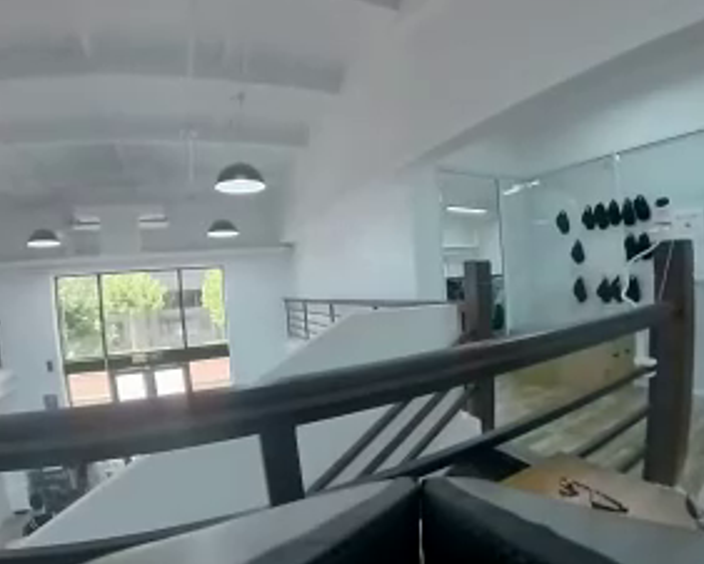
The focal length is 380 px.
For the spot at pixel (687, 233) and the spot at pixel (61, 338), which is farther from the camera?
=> spot at pixel (61, 338)
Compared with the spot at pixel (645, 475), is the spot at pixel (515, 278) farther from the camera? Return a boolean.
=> True
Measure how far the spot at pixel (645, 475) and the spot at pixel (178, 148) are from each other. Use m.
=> 6.81
